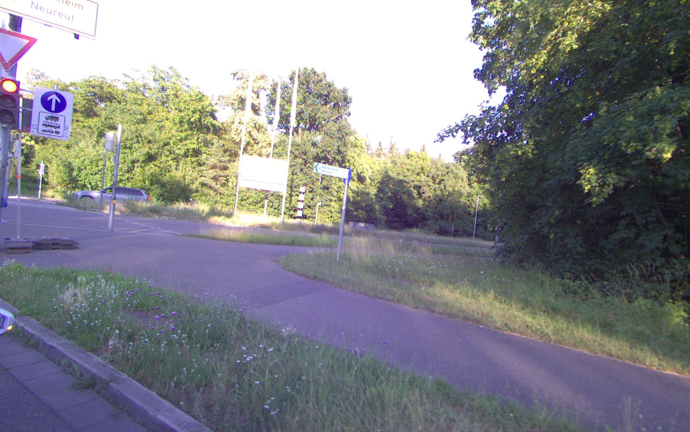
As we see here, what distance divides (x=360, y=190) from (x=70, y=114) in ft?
175

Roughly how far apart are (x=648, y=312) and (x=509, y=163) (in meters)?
5.29

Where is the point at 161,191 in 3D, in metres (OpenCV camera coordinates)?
(-21.24, -3.77, 40.59)

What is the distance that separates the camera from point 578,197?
8635 millimetres

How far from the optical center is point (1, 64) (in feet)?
21.4

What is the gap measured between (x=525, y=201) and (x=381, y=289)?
587cm

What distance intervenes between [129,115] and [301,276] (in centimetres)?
5090

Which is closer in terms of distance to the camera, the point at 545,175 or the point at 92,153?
the point at 545,175

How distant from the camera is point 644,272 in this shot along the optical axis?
25.6ft

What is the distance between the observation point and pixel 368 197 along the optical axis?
56916 mm

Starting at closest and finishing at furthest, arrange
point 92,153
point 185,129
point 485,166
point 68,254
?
point 68,254 < point 485,166 < point 92,153 < point 185,129

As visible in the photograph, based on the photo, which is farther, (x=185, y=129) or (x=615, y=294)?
(x=185, y=129)

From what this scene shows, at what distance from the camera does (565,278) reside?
9.25 m

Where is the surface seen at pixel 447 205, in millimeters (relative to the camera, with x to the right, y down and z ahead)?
(18132, -3487, 63878)

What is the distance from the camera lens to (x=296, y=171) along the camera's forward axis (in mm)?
46267

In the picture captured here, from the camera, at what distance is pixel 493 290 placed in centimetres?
743

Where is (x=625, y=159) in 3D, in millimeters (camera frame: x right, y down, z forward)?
(4912, -1117, 6252)

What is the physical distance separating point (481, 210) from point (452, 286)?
68385mm

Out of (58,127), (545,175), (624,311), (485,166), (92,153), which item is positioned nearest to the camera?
(624,311)

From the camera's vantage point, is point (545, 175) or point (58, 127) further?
point (545, 175)

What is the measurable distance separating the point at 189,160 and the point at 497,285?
48820mm

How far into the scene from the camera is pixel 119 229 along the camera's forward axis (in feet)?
44.7

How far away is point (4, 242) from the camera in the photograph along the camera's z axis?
7.92 meters
